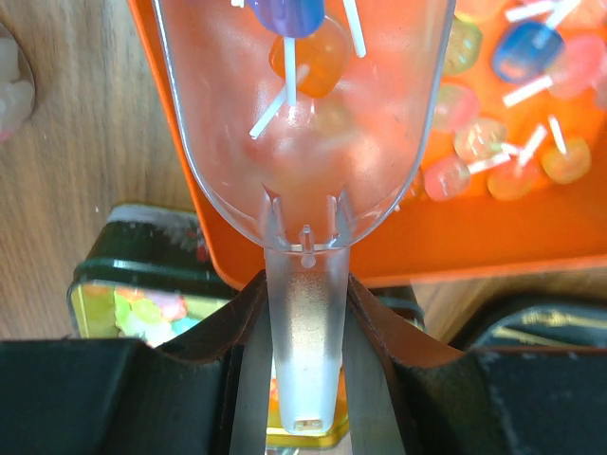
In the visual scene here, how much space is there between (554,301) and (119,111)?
0.908 feet

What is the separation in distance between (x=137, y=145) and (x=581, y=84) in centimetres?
19.8

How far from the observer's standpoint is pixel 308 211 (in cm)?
10.6

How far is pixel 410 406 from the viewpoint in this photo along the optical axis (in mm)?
52

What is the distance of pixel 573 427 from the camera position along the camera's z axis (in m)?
0.030

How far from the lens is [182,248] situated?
7.02 inches

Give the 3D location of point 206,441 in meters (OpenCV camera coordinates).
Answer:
(-0.016, 0.032, 0.056)

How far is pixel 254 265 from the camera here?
0.159 meters

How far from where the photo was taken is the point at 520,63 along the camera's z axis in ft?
0.491

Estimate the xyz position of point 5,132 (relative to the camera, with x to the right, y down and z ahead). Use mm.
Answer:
(-119, -39, 143)

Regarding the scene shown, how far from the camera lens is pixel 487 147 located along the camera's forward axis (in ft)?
0.573

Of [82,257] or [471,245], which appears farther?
[82,257]

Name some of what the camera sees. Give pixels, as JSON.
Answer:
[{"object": "clear scoop", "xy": [303, 142]}]

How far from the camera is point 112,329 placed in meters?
0.233

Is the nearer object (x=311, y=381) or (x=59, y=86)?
(x=311, y=381)

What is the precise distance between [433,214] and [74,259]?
0.672 feet

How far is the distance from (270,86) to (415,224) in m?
0.111

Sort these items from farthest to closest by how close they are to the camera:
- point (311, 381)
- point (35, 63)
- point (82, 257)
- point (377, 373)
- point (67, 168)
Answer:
point (82, 257), point (67, 168), point (35, 63), point (311, 381), point (377, 373)
